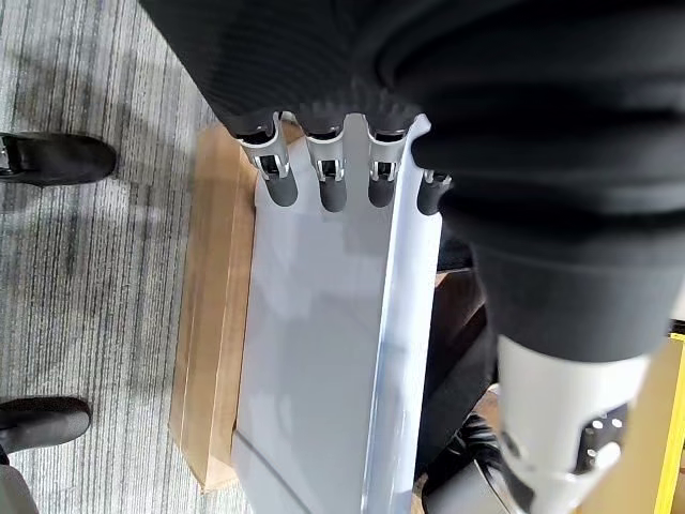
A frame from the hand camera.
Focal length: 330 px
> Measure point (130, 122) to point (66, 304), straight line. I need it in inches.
around 11.9 in
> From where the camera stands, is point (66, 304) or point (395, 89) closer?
point (395, 89)
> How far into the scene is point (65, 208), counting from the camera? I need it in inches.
around 20.0 in
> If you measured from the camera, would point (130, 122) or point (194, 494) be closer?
point (130, 122)
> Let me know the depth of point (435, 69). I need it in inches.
around 2.1 in
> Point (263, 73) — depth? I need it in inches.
around 2.8 in
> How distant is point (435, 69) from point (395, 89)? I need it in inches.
around 0.5 in
